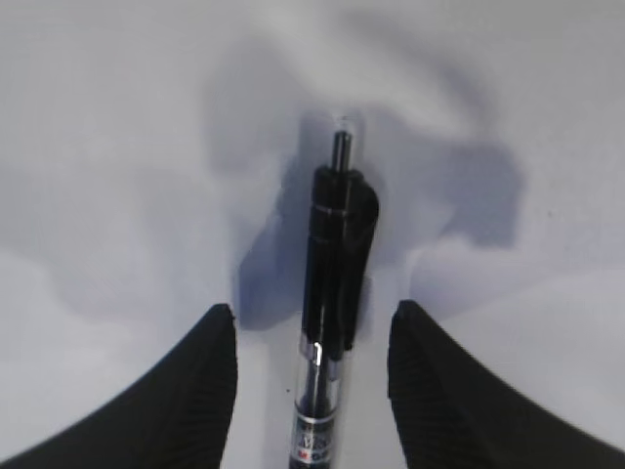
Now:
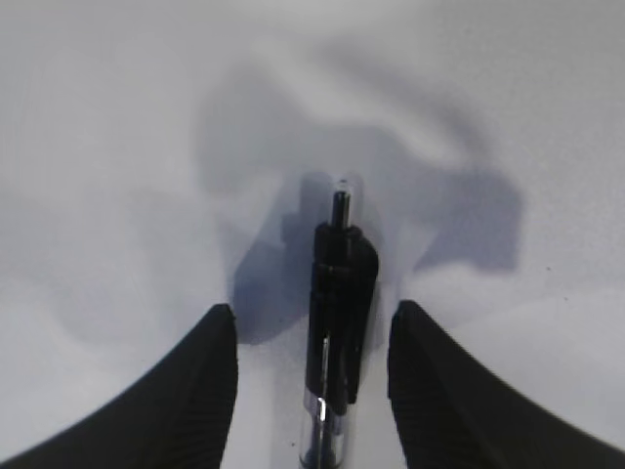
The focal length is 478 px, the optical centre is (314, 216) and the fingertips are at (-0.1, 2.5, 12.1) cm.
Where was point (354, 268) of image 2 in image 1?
[353, 210]
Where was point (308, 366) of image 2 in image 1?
[304, 310]
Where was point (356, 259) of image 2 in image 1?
[356, 201]
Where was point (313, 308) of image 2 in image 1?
[311, 251]
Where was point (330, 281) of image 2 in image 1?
[329, 225]
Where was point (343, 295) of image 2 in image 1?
[341, 239]
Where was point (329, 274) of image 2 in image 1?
[328, 216]
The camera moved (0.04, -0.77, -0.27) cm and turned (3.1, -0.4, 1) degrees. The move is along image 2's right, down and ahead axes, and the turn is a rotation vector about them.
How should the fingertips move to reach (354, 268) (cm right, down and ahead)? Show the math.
Same point in image 1: (353, 210)
Lens distortion: small
Corrected for the turn = (353, 210) rotated by (-3.1, 0.4, -1) degrees = (357, 235)
Disparity in y = 235 - 268 = -33 px
Pixels from centre = 235 - 216 = 19 px
Depth = (focal length × move down - pixels from centre × move ahead) / disparity = (478 × (-0.77) - 19 × (-0.27)) / (-33) = (-368.06 - (-5.13)) / (-33) = -362.93 / (-33) = 11.0 cm
Right of the camera = (x - centre x) × depth / focal length = (354 - 314) × 11.0 / 478 = 0.9 cm
Down from the camera = (y - centre y) × depth / focal length = (268 - 216) × 11.0 / 478 = 1.2 cm
From the fingertips = (right, down, depth) - fingertips = (0.9, 1.2, 11.0) - (-0.1, 2.5, 12.1) = (1.0, -1.3, -1.1) cm
Between the fingers? maybe
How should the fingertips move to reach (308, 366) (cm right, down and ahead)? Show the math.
Same point in image 1: (304, 310)
Lens distortion: small
Corrected for the turn = (304, 310) rotated by (-3.1, 0.4, -1) degrees = (309, 337)
Disparity in y = 337 - 366 = -29 px
Pixels from centre = 337 - 216 = 121 px
Depth = (focal length × move down - pixels from centre × move ahead) / disparity = (478 × (-0.77) - 121 × (-0.27)) / (-29) = (-368.06 - (-32.67)) / (-29) = -335.39 / (-29) = 11.6 cm
Right of the camera = (x - centre x) × depth / focal length = (308 - 314) × 11.6 / 478 = -0.1 cm
Down from the camera = (y - centre y) × depth / focal length = (366 - 216) × 11.6 / 478 = 3.6 cm
From the fingertips = (right, down, depth) - fingertips = (-0.1, 3.6, 11.6) - (-0.1, 2.5, 12.1) = (0.0, 1.1, -0.5) cm
Between the fingers? yes
